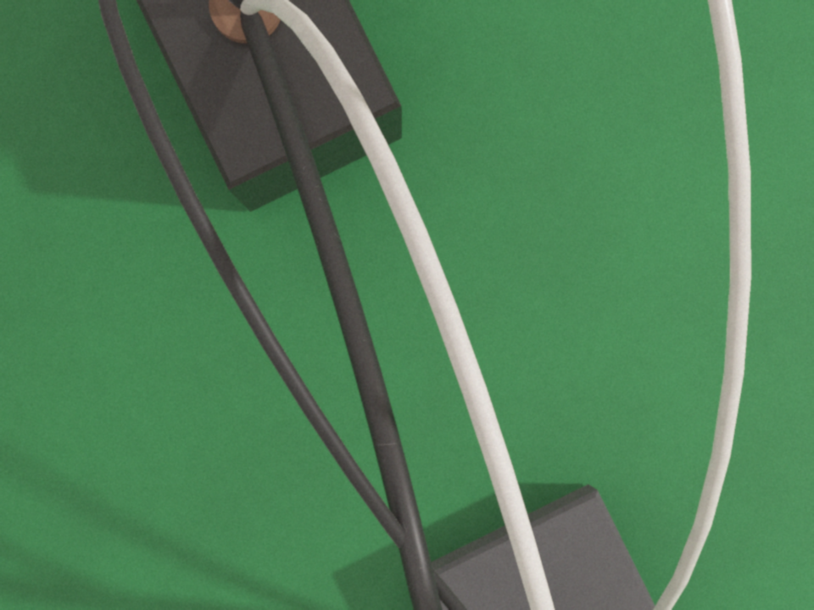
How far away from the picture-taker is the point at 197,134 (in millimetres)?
542

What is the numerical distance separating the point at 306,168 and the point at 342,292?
0.167ft

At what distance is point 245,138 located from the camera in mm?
470

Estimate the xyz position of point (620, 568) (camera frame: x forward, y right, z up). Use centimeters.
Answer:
(50.4, 8.7, -10.7)

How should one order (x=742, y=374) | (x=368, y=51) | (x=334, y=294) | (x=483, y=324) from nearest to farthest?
(x=742, y=374)
(x=334, y=294)
(x=368, y=51)
(x=483, y=324)

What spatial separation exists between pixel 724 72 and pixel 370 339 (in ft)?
0.539

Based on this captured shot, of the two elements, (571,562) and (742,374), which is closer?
(742,374)

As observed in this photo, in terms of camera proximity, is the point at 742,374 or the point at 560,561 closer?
the point at 742,374

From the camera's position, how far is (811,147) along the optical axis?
542 mm

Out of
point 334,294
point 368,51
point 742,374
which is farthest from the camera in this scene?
point 368,51

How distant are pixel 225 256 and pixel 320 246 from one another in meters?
0.078

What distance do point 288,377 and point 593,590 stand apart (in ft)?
0.696

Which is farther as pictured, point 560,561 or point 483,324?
point 483,324

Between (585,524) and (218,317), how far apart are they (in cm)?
17.9

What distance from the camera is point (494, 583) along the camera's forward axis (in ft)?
1.653

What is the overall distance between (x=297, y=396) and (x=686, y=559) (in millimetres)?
125

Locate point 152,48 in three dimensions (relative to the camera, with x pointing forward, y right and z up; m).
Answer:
(0.543, -0.111, 0.112)

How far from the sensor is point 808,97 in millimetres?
543

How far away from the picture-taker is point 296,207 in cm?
54.0

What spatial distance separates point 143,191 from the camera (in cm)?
54.0

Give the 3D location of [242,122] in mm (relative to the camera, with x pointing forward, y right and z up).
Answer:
(470, -62, 69)

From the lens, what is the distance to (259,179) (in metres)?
0.479

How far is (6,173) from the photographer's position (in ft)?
1.773
